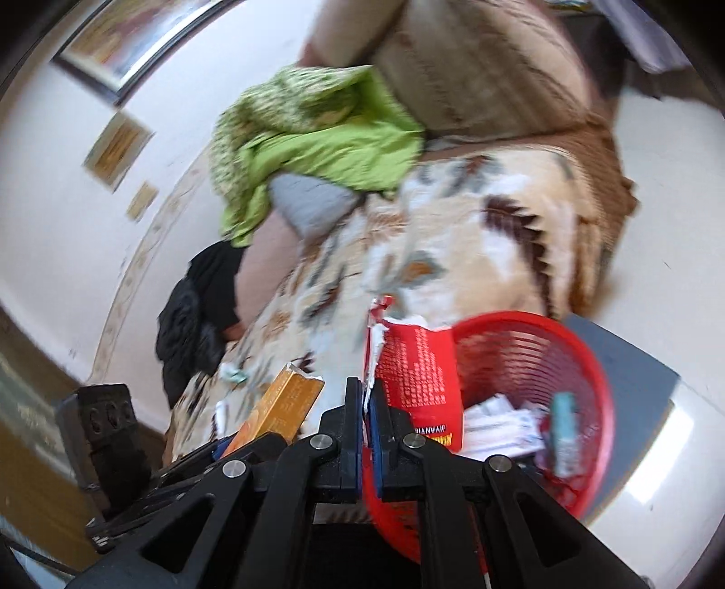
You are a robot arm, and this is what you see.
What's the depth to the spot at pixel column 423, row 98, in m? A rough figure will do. 0.48 m
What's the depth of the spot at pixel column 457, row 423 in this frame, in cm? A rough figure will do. 13 cm
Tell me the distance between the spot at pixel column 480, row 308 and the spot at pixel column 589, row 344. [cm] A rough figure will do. 18 cm
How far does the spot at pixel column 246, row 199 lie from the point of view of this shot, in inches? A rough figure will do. 34 in
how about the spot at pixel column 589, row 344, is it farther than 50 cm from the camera No
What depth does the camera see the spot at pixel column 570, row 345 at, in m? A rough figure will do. 0.15 m
